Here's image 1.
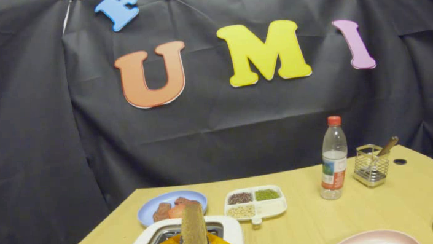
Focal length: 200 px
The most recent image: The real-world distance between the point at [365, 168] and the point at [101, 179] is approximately 1.023 m.
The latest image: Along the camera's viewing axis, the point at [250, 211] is 0.426 m out.
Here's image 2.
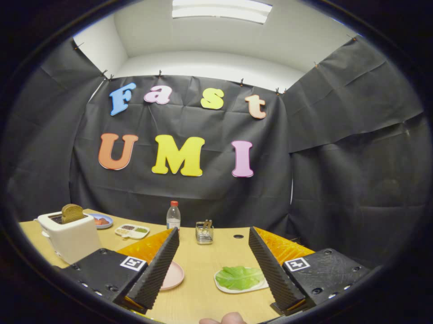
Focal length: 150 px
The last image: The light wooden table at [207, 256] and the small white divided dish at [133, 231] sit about 0.381 m from each other.
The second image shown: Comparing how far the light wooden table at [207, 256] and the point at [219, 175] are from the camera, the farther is the point at [219, 175].
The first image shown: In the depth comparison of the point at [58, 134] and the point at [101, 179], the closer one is the point at [58, 134].
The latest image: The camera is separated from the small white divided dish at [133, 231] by 0.528 m.
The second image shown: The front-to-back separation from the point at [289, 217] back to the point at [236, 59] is 0.431 m.
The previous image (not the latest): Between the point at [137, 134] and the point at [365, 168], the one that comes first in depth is the point at [365, 168].
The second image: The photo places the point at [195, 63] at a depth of 1.299 m.
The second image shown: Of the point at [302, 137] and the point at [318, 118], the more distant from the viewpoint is the point at [302, 137].
